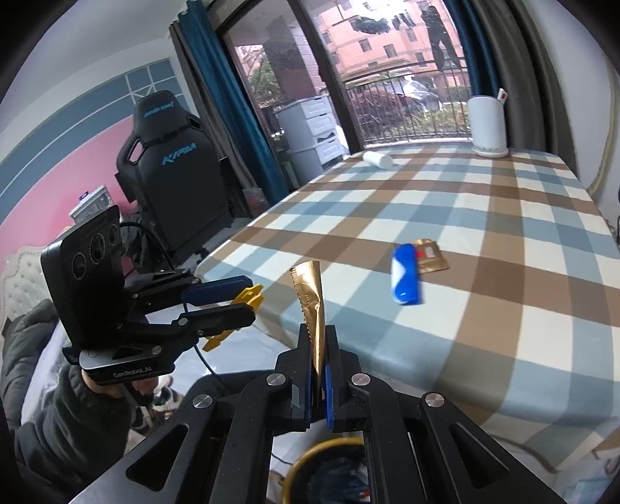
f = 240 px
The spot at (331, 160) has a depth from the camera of 2.2 meters.
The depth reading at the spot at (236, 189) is 2.2 meters.
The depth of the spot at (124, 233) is 1.0 meters.
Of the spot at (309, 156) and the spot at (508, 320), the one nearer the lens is the spot at (508, 320).
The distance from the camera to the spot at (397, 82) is 2.3 meters.
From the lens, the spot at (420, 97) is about 2.3 meters away.
